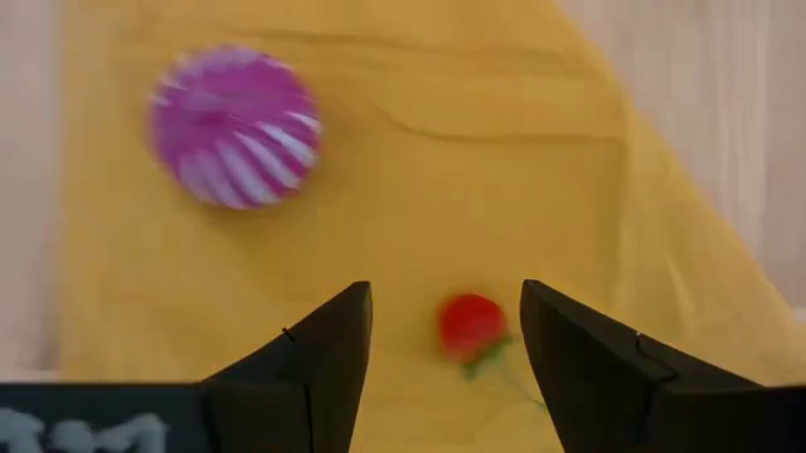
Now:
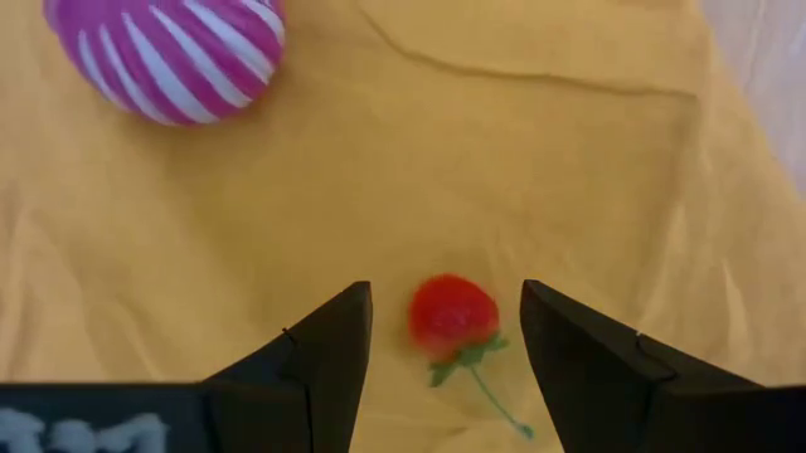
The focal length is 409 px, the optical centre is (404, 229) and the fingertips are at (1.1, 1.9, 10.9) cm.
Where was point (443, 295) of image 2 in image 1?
[463, 308]
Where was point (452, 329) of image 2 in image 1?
[474, 333]
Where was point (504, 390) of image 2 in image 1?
[520, 379]
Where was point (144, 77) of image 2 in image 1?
[226, 177]
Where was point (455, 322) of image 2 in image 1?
[475, 328]
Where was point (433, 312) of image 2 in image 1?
[457, 322]
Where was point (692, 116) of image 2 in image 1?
[622, 154]
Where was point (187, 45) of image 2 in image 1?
[258, 152]
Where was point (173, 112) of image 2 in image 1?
[245, 198]
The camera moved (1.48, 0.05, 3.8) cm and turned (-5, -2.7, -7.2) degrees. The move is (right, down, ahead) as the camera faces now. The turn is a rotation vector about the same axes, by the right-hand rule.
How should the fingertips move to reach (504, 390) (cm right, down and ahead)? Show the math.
In image 1: (520, 379)
Lens distortion: small
With the camera's turn undone = (520, 379) rotated by (5, 2.7, 7.2) degrees = (520, 356)
Shift in y = 356 - 390 = -34 px
Pixels from centre = 356 - 229 = 127 px
Depth = (focal length * move down - pixels from centre * move ahead) / shift = (409 * 0.05 - 127 * 3.8) / (-34) = (20.45 - 482.6) / (-34) = -462.15 / (-34) = 13.6 cm
Right of the camera = (x - centre x) * depth / focal length = (504 - 404) * 13.6 / 409 = 3.3 cm
Down from the camera = (y - centre y) * depth / focal length = (390 - 229) * 13.6 / 409 = 5.4 cm
Offset = (right, down, depth) - fingertips = (3.3, 5.4, 13.6) - (1.1, 1.9, 10.9) = (2.2, 3.5, 2.7) cm
Would closing now pinch that exact spot? no
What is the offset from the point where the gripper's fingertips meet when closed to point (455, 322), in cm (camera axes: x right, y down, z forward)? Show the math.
In image 1: (475, 328)
Lens distortion: small
With the camera's turn undone = (475, 328) rotated by (5, 2.7, 7.2) degrees = (483, 301)
Shift in x = 483 - 455 = 28 px
Pixels from centre = 483 - 404 = 79 px
Depth = (focal length * move right - pixels from centre * move ahead) / shift = (409 * 1.48 - 79 * 3.8) / 28 = (605.32 - 300.2) / 28 = 305.12 / 28 = 10.9 cm
Right of the camera = (x - centre x) * depth / focal length = (455 - 404) * 10.9 / 409 = 1.4 cm
Down from the camera = (y - centre y) * depth / focal length = (322 - 229) * 10.9 / 409 = 2.5 cm
Offset = (right, down, depth) - fingertips = (1.4, 2.5, 10.9) - (1.1, 1.9, 10.9) = (0.3, 0.6, 0.0) cm
Would closing now pinch that exact spot? yes
